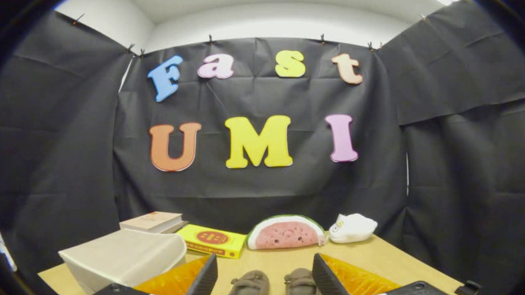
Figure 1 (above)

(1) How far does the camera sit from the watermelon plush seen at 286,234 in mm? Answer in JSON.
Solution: {"answer_mm": 653}
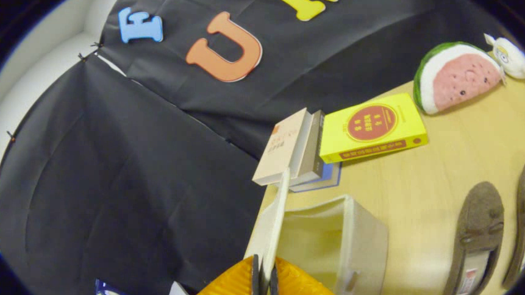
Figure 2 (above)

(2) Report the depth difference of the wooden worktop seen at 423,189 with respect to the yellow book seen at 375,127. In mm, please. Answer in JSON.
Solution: {"answer_mm": -145}
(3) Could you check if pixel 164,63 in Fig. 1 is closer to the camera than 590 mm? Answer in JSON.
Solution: {"answer": false}
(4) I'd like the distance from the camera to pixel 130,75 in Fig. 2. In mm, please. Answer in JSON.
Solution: {"answer_mm": 952}
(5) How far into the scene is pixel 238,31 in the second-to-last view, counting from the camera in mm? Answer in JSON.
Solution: {"answer_mm": 1277}
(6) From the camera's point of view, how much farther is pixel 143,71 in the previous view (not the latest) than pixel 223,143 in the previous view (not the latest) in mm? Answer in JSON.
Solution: {"answer_mm": 166}
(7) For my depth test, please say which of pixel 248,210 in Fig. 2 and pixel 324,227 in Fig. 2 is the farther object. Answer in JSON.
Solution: {"answer": "pixel 248,210 in Fig. 2"}
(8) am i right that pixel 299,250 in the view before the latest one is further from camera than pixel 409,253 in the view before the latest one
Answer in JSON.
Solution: {"answer": false}
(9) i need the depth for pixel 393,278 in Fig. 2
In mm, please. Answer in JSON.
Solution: {"answer_mm": 197}
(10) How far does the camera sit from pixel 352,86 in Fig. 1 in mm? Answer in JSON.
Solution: {"answer_mm": 1104}
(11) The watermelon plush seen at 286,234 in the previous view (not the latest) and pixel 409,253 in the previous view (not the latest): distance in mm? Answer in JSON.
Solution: {"answer_mm": 852}
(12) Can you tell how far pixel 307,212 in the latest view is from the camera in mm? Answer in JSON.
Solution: {"answer_mm": 284}
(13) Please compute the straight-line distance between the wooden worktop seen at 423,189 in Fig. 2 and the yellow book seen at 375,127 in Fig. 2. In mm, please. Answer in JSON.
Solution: {"answer_mm": 210}
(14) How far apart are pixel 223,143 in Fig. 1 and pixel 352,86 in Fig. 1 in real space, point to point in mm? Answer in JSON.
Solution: {"answer_mm": 894}
